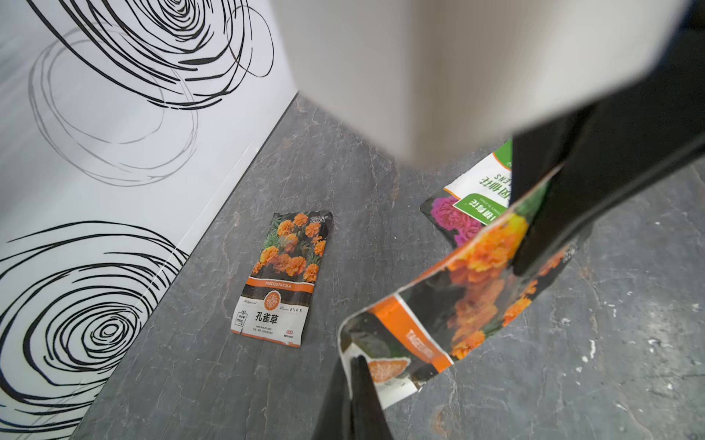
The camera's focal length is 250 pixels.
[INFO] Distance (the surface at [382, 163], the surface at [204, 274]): 329 mm
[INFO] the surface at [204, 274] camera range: 397 mm
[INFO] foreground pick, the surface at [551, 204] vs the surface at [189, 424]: The surface at [551, 204]
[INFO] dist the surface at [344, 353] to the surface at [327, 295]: 218 mm
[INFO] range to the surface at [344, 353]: 89 mm
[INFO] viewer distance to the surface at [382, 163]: 381 mm
